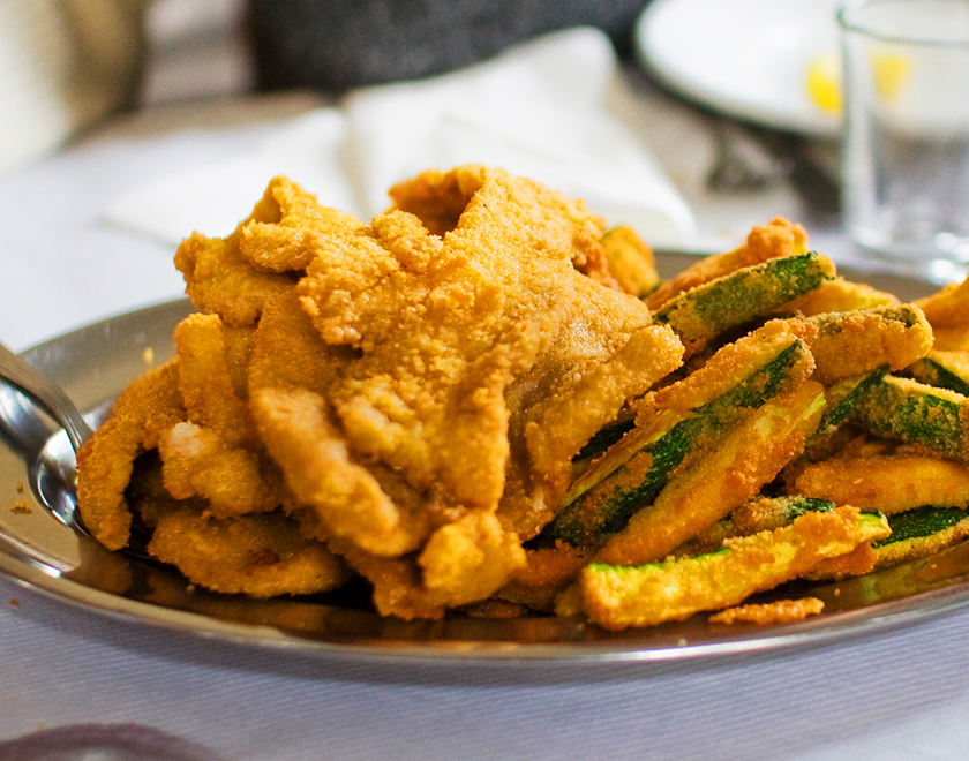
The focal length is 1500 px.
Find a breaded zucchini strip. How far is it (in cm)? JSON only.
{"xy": [723, 571], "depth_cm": 41.8}
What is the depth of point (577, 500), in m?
0.44
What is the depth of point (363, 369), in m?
0.43
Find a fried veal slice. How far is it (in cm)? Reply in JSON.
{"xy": [481, 332], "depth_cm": 43.6}
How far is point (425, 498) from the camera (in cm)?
41.7
